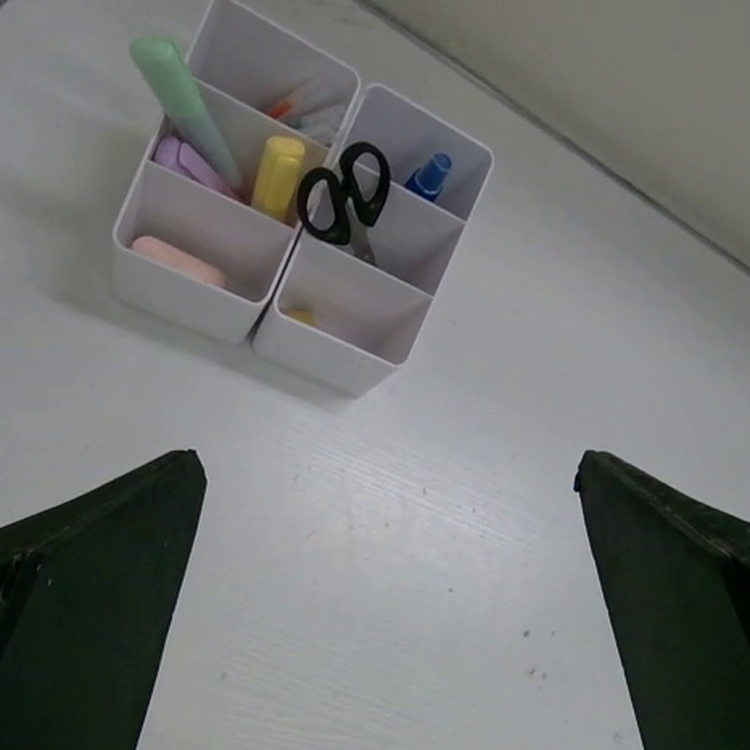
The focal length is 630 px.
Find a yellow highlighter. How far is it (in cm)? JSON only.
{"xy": [276, 184], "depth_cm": 37.9}
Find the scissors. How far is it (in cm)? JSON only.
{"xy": [358, 213], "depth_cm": 39.9}
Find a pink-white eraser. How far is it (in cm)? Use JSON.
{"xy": [158, 250], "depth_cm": 39.1}
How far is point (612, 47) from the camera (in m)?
0.603
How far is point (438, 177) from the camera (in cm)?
40.7
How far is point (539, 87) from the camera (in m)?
0.661
